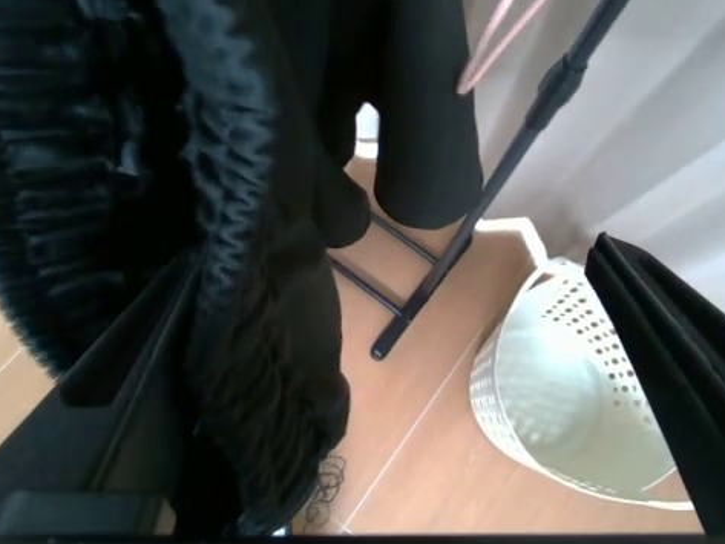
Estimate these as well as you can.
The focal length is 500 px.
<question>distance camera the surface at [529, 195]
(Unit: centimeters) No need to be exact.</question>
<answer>119 cm</answer>
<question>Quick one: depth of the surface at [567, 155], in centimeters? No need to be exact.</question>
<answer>101 cm</answer>
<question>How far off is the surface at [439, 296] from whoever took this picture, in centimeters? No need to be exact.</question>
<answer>131 cm</answer>
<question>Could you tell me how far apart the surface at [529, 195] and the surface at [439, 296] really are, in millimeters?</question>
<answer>341 mm</answer>
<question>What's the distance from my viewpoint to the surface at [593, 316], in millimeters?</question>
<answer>1131 mm</answer>
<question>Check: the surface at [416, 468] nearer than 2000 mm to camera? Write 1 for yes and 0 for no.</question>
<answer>1</answer>
